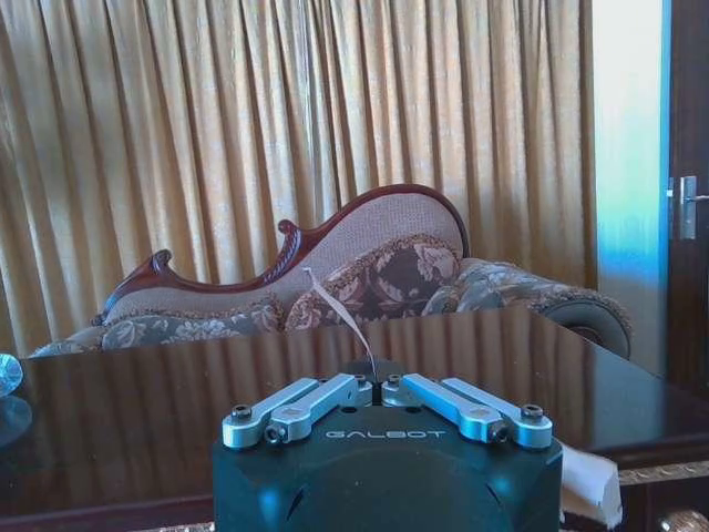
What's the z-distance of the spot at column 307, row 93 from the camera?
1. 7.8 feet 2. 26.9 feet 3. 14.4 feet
1
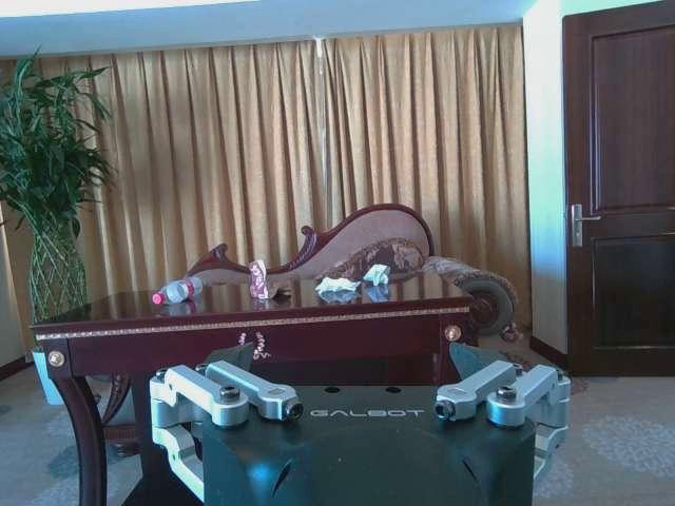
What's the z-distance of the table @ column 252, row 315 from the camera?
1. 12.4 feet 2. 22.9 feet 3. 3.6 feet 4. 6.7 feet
3
